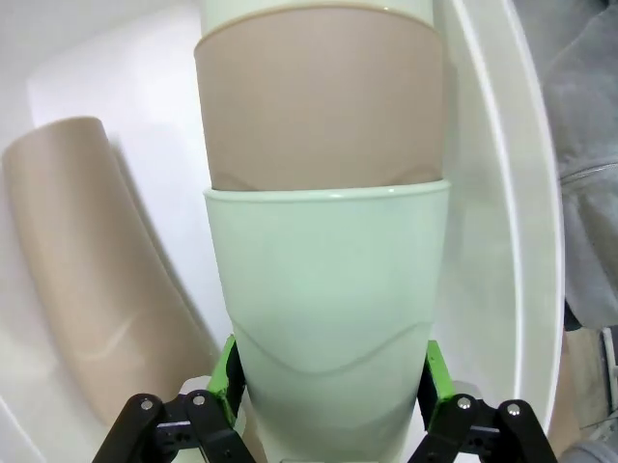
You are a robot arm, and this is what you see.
- depth reading for point x=586, y=117 (cm): 24.8
- camera depth of point x=575, y=212 (cm): 28.9
- distance camera to point x=510, y=404 (cm): 8.3
- depth reading for point x=158, y=405 (cm): 8.8
- point x=362, y=448 z distance from camera (cm): 10.4
- camera depth of point x=581, y=228 (cm): 28.8
- point x=607, y=244 camera depth (cm): 26.0
